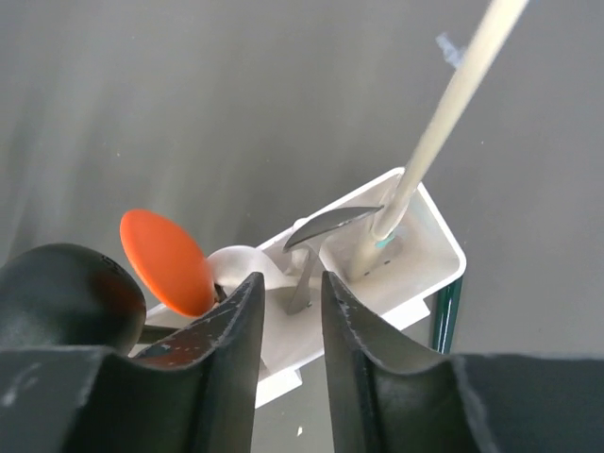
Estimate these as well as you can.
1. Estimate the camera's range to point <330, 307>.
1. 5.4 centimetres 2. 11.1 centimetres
2.
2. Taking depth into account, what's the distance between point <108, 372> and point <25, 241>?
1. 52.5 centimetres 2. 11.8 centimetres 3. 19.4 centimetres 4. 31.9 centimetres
4.
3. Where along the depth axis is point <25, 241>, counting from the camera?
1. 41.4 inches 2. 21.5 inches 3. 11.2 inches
3.
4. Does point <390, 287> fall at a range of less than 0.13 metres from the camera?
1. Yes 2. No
2.
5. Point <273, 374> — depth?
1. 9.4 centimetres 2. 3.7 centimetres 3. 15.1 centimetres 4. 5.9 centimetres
3.
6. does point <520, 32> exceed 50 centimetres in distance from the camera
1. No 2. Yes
1.
